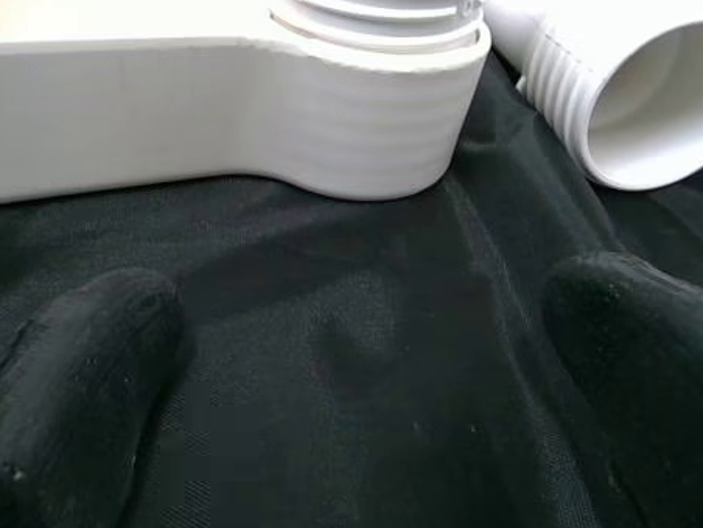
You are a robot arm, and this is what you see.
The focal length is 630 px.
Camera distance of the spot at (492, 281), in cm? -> Looks like 14.7 centimetres.
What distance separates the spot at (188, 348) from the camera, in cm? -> 11.6 centimetres.
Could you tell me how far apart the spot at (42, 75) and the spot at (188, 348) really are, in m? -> They're about 0.059 metres apart.
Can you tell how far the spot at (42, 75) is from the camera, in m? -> Close to 0.114 metres.
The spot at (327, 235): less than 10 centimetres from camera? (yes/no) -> no
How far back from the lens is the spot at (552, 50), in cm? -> 18.2 centimetres.
